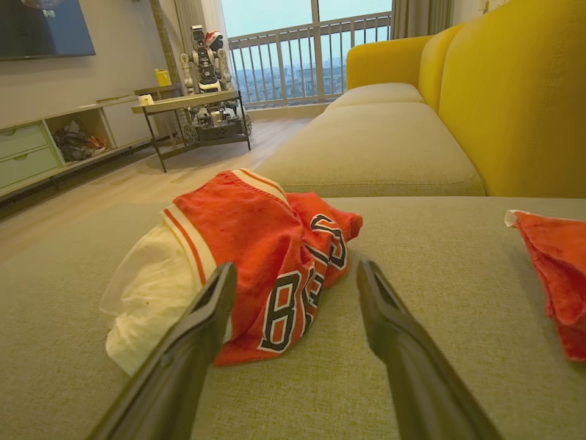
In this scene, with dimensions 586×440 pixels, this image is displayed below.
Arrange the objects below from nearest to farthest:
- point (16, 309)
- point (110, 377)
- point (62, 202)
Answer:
point (110, 377) < point (16, 309) < point (62, 202)

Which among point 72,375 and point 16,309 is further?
point 16,309

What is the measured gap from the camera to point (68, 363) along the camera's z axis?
251 mm

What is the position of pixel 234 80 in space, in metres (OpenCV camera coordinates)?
(-0.795, -1.893, 4.255)

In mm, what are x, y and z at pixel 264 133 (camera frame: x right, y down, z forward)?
(-307, -908, 3273)

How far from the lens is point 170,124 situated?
3256 mm

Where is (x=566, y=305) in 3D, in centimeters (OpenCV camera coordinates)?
(18.0, 5.6, 19.0)

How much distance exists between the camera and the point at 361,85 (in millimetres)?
2835

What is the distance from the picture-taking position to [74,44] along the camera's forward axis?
2.495 metres

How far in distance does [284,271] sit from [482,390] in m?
0.151

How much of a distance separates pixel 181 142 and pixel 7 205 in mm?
1586

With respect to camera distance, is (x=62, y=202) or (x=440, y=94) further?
(x=62, y=202)

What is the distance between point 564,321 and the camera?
0.599ft

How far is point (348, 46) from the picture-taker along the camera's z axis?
12.223 ft

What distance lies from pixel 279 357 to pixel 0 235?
2.112m

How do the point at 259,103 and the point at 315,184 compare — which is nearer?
the point at 315,184

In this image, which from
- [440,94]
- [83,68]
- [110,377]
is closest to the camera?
[110,377]

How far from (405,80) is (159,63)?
2.647 meters

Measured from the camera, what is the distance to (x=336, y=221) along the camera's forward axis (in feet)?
0.954

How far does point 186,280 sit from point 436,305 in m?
0.203

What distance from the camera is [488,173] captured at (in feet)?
2.119

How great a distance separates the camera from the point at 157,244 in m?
0.248

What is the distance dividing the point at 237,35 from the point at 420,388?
476.6 cm
